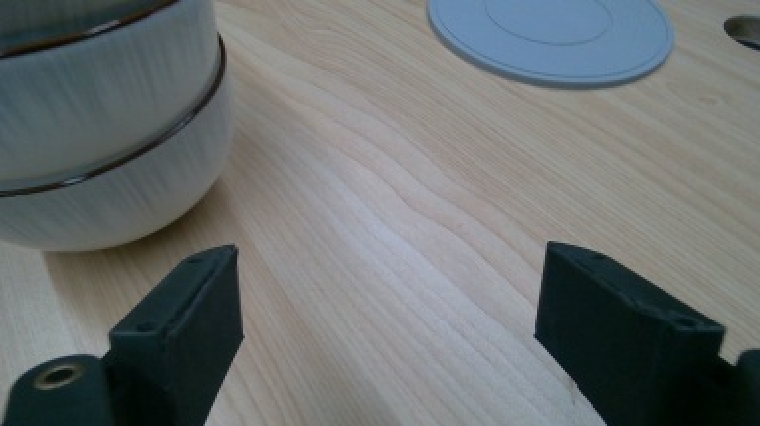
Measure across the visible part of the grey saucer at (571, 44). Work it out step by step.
Real span: about 14.3 cm
Edge pixels: (448, 43), (673, 43)
Apparent span = 673 - 448 = 225 px
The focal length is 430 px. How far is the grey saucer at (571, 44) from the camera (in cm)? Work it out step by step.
Depth = focal length * real span / apparent span = 430 * 14.3 / 225 = 27.3 cm
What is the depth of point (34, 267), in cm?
18.1
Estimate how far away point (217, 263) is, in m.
0.087
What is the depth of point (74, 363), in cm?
6.3
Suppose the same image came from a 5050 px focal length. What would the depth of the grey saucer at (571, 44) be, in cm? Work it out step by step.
Depth = focal length * real span / apparent span = 5050 * 14.3 / 225 = 321.0 cm
